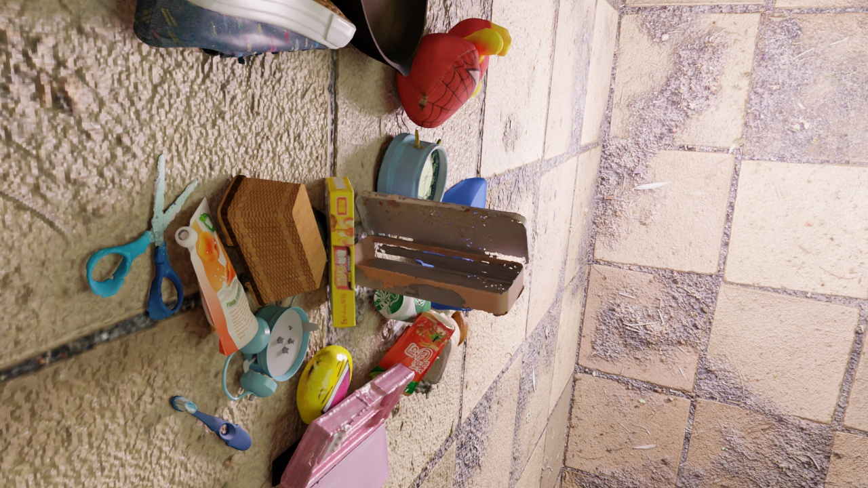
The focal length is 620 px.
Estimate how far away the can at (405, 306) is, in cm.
86.6
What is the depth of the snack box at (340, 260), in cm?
67.9
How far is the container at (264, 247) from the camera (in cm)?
55.9
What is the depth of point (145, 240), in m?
0.47
